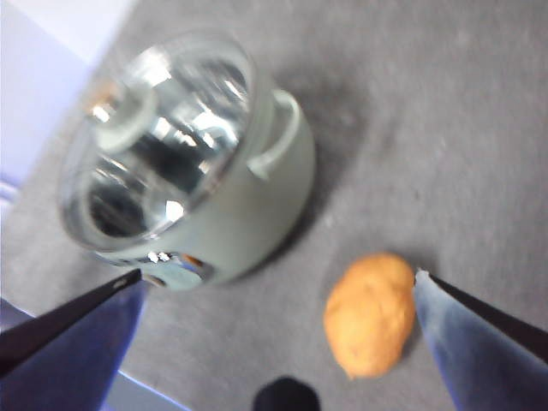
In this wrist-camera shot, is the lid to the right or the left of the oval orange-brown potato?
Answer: Left.
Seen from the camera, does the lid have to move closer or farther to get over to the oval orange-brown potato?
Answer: Closer.
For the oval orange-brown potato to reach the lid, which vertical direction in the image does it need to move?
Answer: Up.
